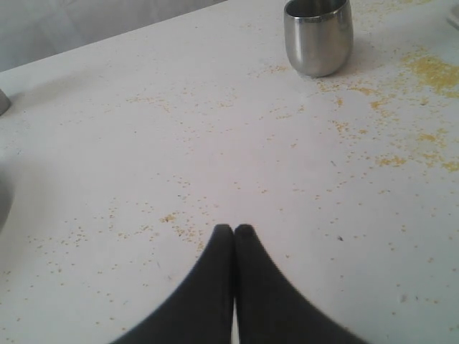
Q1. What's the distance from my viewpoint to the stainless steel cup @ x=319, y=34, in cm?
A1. 36.1 centimetres

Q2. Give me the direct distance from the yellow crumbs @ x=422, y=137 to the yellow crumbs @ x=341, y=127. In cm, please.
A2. 6.8 centimetres

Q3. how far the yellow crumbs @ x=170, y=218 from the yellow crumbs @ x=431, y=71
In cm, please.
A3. 30.1 centimetres

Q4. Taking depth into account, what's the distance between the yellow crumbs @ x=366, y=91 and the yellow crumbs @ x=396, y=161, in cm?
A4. 10.5 centimetres

